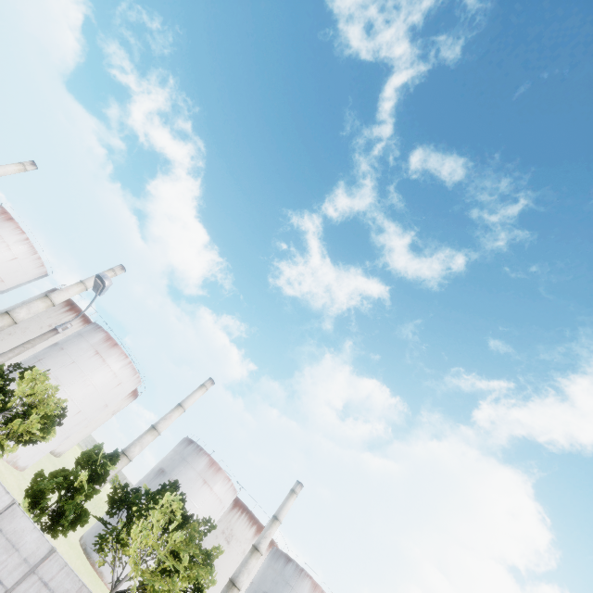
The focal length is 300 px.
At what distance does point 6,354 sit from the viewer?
928 cm

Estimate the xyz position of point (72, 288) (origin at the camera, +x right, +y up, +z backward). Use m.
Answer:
(-34.39, 1.21, -45.56)

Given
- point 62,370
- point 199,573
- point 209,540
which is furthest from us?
point 209,540

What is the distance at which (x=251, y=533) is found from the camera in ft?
250

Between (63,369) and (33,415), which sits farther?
(63,369)

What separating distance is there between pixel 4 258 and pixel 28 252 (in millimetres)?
2989

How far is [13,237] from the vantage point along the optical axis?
45062 millimetres

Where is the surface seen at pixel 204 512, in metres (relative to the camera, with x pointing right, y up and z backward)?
(-13.39, -31.42, -43.06)

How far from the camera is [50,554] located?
14406mm

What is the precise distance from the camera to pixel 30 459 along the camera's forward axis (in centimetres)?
3884

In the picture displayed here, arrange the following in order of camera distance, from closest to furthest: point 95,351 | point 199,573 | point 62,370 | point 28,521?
point 28,521 → point 199,573 → point 62,370 → point 95,351

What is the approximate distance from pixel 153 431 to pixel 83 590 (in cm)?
3306

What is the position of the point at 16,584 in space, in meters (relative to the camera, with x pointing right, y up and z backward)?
(-12.84, -13.18, -13.58)

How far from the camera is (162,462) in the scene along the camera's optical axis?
46.6 metres

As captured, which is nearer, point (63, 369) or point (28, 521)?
point (28, 521)

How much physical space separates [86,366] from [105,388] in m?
4.27

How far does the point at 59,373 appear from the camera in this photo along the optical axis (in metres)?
40.8

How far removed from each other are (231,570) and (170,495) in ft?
239

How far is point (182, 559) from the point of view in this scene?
18.6 metres

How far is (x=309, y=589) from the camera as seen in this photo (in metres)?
45.7

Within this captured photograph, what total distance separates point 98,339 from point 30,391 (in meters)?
29.4

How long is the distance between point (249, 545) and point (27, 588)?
78.5 metres

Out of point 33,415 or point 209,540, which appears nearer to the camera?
point 33,415
